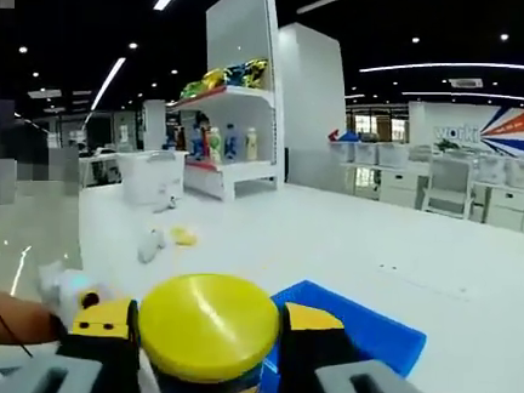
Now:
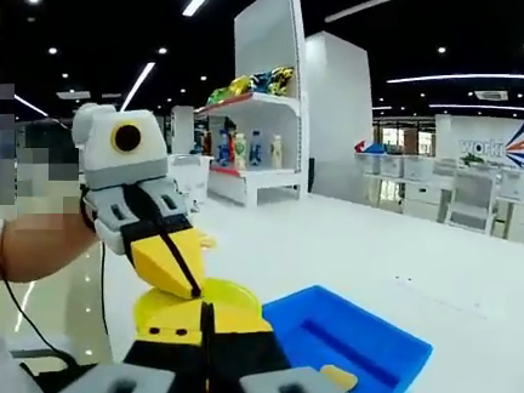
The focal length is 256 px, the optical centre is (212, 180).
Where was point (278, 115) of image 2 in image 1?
[252, 108]
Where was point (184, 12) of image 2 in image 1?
[155, 6]
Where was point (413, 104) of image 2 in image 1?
[385, 92]
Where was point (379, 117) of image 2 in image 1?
[351, 105]
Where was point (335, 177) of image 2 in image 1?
[310, 166]
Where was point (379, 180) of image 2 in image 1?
[354, 167]
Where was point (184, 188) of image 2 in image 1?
[160, 185]
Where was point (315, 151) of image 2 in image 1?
[289, 140]
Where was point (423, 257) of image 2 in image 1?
[407, 245]
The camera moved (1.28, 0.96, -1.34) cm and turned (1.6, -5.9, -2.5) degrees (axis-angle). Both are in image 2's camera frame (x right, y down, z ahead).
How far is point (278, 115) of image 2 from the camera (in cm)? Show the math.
Same point in image 1: (252, 108)
Lens distortion: small
Corrected for the turn = (252, 108) rotated by (-1.6, 5.9, 2.5) degrees = (282, 117)
Parallax in x = 282 - 278 = 4 px, too small to triangulate
Depth by eye: about 134.1 cm
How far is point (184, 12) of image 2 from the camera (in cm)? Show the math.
Same point in image 1: (155, 6)
Lens distortion: too large to triangulate
Depth by eye: about 239.1 cm
